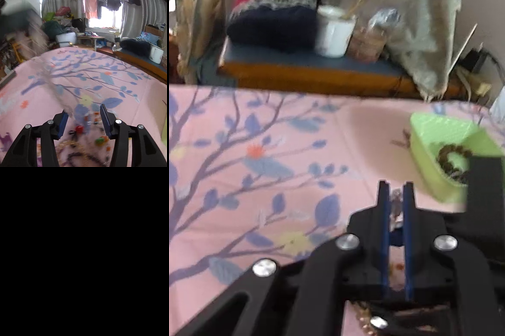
Looking at this photo, what's the depth of the surface at [294, 49]? No need to be exact.

Along the camera's viewing axis, the surface at [294, 49] is 49 centimetres out.

How far away does the surface at [477, 110] sit from the point where this was shot? No need to be exact.

Measured from the camera, the surface at [477, 110] is 63 centimetres away.

How far does the pink tree-printed cloth located at [187, 184] sit from the surface at [294, 49]? No need to be exact.

The distance of the surface at [294, 49] from the pink tree-printed cloth located at [187, 184] is about 34 centimetres.

For my depth test, please say which of the pink tree-printed cloth located at [187, 184] and the surface at [303, 18] is the farther object.

When the pink tree-printed cloth located at [187, 184] and the surface at [303, 18] are compared by camera distance, the farther is the surface at [303, 18].

Going by depth from the camera, is the surface at [318, 199] the nearer one relative to the surface at [247, 37]?

Yes

Work out how far the surface at [247, 37] is from the surface at [290, 245]. No need to be exact.

The 3D distance between the surface at [247, 37] and the surface at [290, 245] comes to 39 centimetres.

How far back from the lens is the surface at [290, 245]? No need to be exact.

From the viewpoint of this photo, the surface at [290, 245] is 26 centimetres away.

